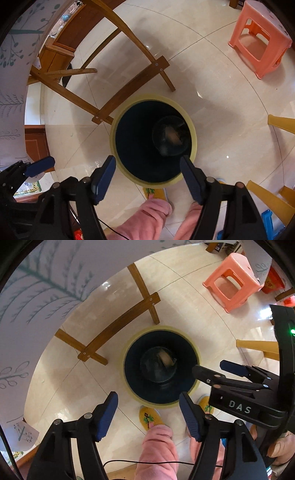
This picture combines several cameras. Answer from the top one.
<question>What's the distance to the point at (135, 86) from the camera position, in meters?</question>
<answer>Somewhere near 0.402 meters.</answer>
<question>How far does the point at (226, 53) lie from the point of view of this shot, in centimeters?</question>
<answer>Close to 37.8 centimeters.</answer>
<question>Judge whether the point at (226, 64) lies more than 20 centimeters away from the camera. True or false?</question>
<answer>true</answer>
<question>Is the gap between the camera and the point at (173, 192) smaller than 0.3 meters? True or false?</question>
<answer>false</answer>
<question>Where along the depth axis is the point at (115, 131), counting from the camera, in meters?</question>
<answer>I'd estimate 0.321 meters.</answer>
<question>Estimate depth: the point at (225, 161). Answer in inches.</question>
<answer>15.6 inches, roughly.</answer>
